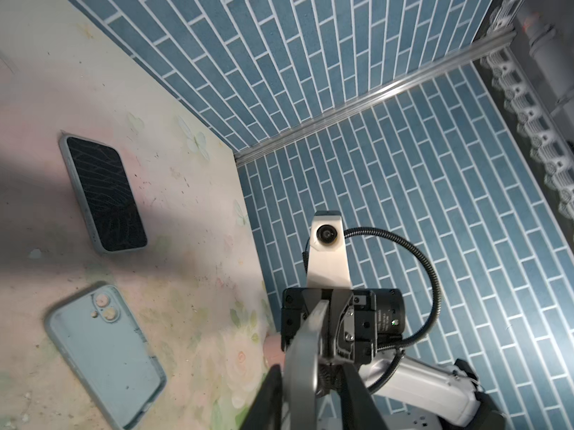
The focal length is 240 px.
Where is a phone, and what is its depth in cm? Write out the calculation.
Location: (94, 160)
Endpoints: (77, 200), (128, 182)
Span in pixels = sqrt((128 - 77)^2 + (200 - 182)^2) = 54 px
Real span ≈ 7.3 cm
Distance from the camera = focal length * real span / span in pixels = 240 * 7.3 / 54 = 32.4 cm
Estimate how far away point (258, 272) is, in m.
0.729
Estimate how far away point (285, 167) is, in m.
0.857
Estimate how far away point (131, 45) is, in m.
0.465
